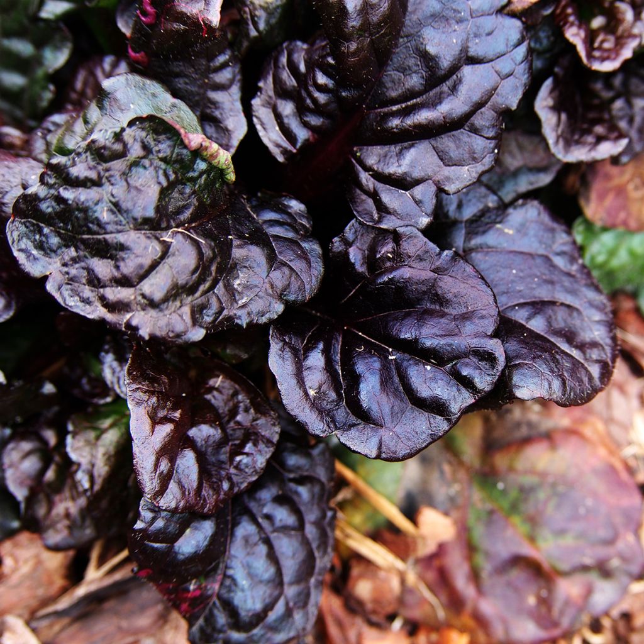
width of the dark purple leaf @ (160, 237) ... 3.9 cm
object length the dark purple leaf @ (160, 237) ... 6.0 cm
